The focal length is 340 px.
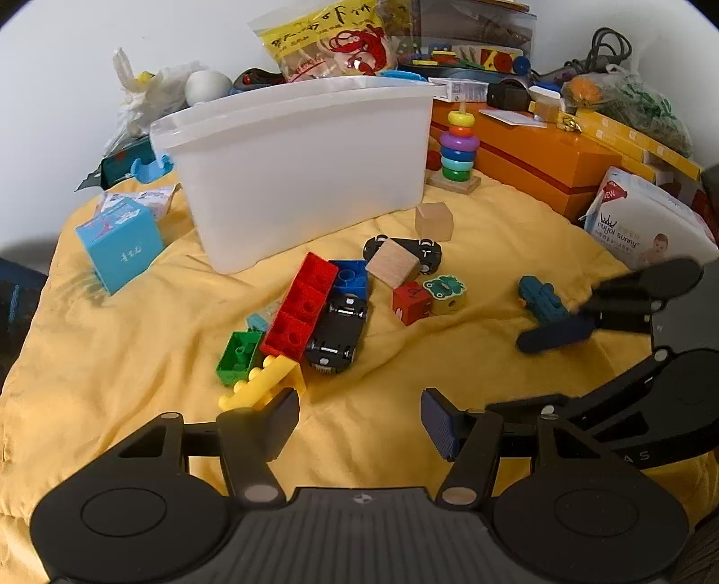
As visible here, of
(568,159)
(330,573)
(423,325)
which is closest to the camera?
(330,573)

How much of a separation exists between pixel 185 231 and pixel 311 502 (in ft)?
1.174

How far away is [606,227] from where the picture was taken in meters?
0.271

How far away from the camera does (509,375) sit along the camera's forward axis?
19.7 cm

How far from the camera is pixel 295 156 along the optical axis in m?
0.240

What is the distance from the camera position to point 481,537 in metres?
0.047

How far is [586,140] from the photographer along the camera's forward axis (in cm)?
32.9

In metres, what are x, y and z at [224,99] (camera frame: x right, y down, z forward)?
(-0.153, -0.250, 0.297)

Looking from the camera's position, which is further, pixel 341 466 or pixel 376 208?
pixel 376 208

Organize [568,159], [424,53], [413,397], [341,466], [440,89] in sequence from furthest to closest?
1. [424,53]
2. [568,159]
3. [440,89]
4. [413,397]
5. [341,466]

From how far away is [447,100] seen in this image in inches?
16.58

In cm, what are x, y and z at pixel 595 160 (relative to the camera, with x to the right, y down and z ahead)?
(28.4, -19.2, 29.3)

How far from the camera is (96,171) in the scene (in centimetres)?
45.9

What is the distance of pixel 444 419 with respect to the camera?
0.350 feet

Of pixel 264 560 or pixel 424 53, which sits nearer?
pixel 264 560

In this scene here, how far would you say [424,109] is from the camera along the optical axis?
0.893 ft

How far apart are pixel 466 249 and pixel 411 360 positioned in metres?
0.142

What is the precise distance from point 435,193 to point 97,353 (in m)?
0.389

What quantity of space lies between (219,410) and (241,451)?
4.93 inches

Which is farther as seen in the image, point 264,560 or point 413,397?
point 413,397

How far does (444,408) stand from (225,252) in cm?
22.8

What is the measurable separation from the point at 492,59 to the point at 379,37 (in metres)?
0.224

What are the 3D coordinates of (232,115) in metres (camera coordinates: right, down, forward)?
(-0.086, -0.139, 0.185)
